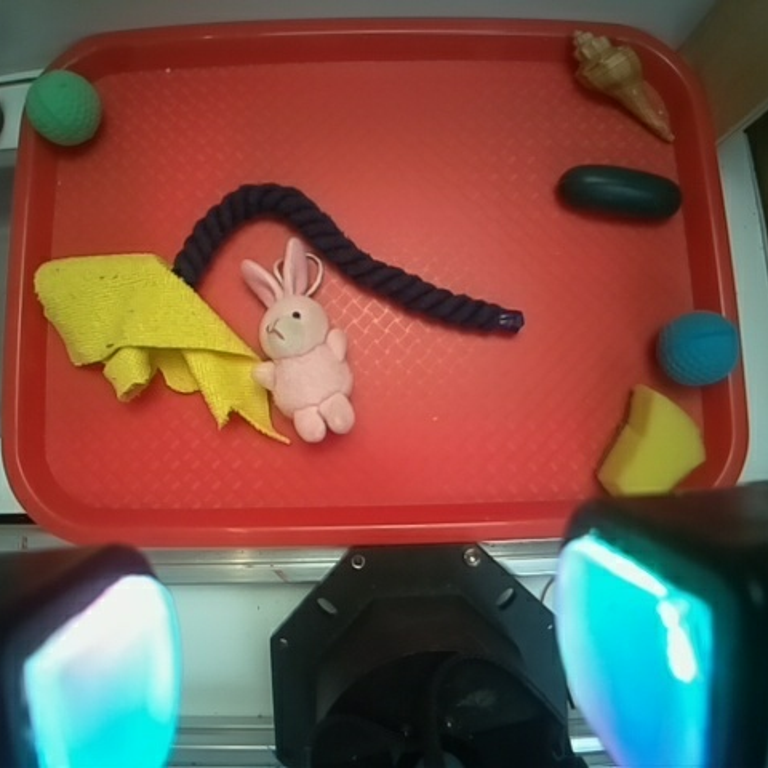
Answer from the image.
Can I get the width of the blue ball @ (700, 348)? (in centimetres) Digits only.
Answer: 4.1
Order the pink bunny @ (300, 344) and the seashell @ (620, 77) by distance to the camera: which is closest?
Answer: pink bunny
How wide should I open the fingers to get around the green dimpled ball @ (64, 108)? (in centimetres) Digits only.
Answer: 4.5
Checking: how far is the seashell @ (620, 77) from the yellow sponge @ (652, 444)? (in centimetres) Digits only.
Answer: 22.6
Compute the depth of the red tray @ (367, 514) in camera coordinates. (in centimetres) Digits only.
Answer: 29.2
